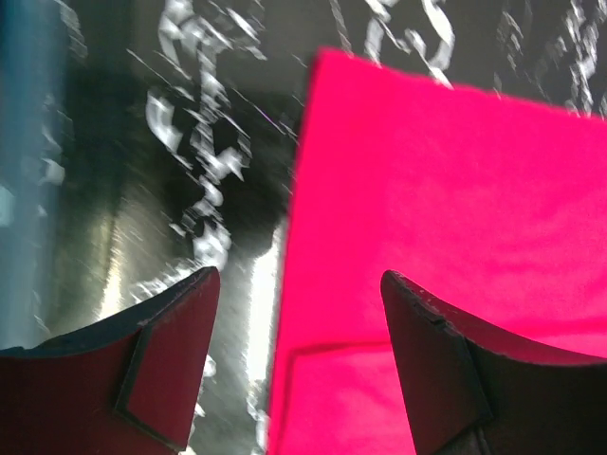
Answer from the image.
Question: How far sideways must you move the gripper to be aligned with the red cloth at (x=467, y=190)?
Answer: right by 11.7 cm

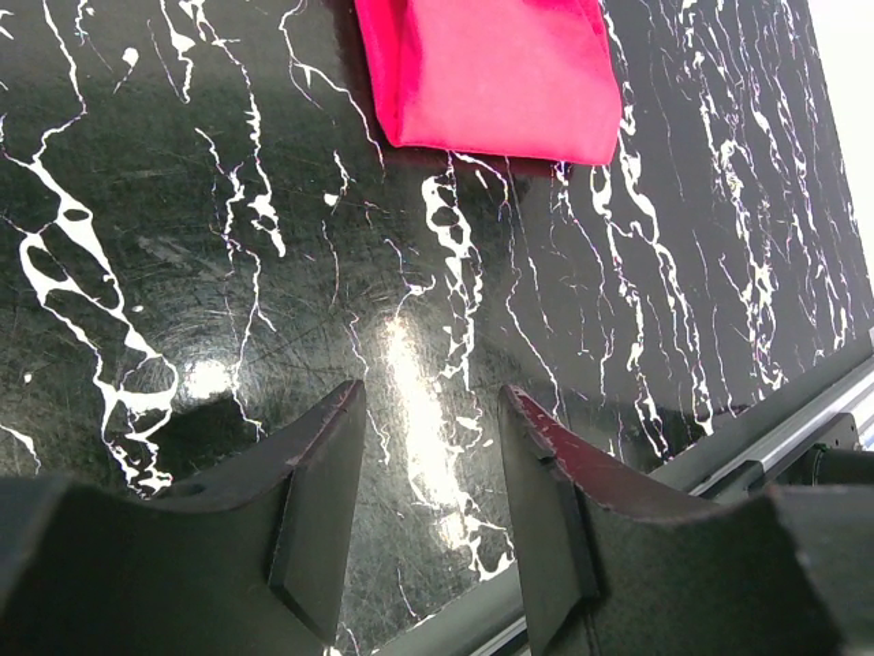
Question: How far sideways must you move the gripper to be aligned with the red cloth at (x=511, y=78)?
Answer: right by 3.7 cm

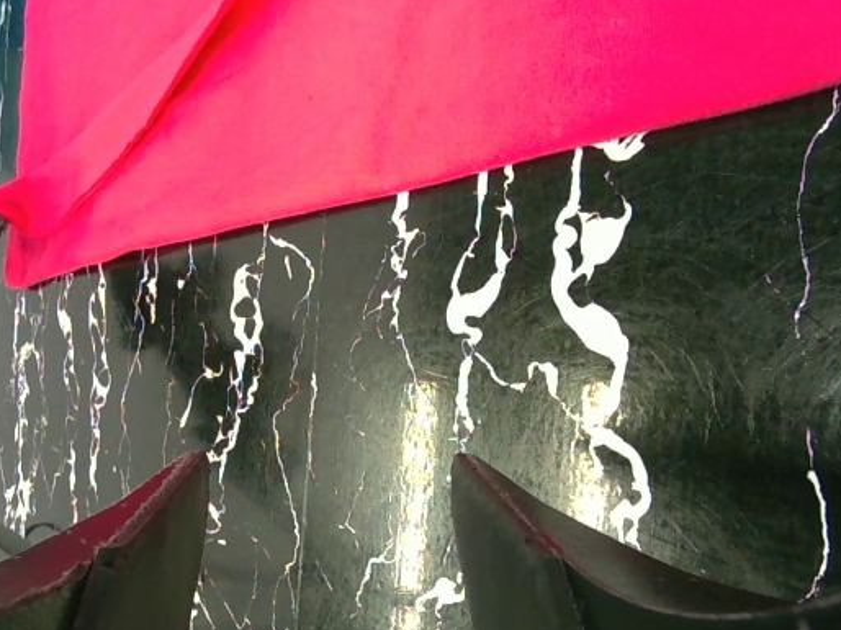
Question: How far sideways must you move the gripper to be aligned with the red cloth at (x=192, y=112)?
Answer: left by 7.4 cm

